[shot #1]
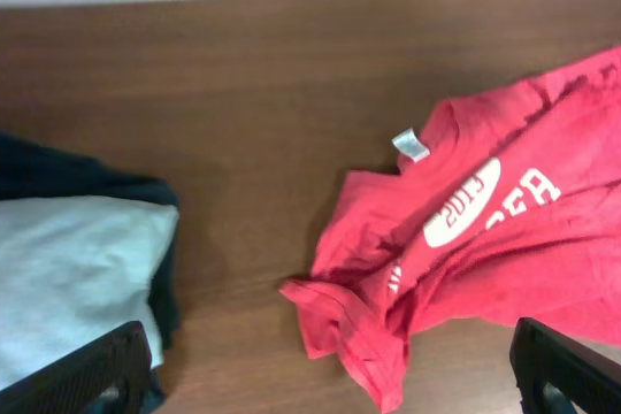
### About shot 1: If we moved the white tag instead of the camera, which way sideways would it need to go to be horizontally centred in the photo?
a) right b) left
b)

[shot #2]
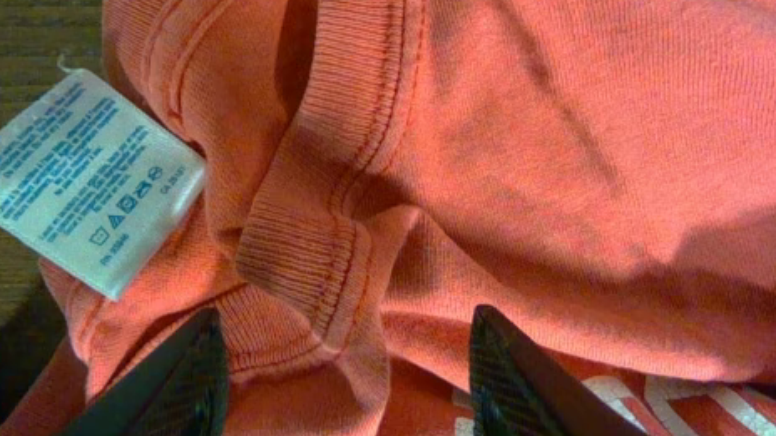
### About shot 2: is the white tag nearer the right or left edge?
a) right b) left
b)

